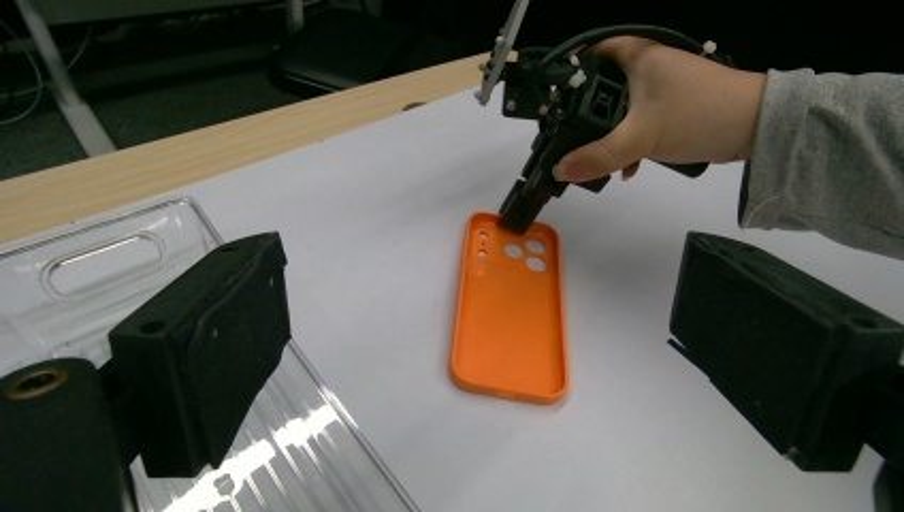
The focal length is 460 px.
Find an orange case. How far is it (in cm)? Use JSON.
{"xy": [510, 355], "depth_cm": 30.3}
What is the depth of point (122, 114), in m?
1.421
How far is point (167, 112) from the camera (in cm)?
146.3
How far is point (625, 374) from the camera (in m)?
0.309
